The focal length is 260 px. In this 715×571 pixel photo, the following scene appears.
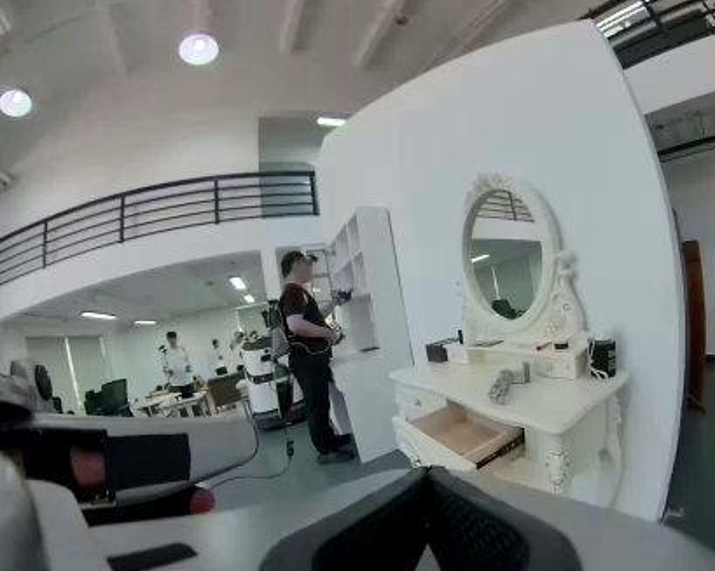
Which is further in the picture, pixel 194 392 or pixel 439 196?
pixel 194 392

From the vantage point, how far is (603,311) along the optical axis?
2.053 feet

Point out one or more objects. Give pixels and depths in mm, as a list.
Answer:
- hair dryer [502, 386]: 612 mm
- drawer [465, 439]: 696 mm

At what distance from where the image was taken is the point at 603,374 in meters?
0.531

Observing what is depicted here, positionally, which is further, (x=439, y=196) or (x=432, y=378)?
(x=439, y=196)

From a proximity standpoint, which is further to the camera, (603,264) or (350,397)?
(350,397)

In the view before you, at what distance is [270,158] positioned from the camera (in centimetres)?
481.8

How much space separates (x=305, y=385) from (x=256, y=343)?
4.313ft

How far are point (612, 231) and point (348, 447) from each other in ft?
7.189

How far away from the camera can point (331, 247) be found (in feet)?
9.310

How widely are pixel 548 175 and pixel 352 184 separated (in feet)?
7.223

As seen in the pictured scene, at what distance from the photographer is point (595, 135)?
2.019 feet

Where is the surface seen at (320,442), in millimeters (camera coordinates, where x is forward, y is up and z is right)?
(1831, -1171, -332)

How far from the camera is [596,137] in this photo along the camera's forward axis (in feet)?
2.003

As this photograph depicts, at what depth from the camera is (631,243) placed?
53.7 centimetres

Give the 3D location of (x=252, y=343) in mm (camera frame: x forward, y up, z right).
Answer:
(3030, -619, -1219)

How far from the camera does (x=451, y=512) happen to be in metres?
0.068

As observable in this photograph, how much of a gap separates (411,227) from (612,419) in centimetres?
156.5
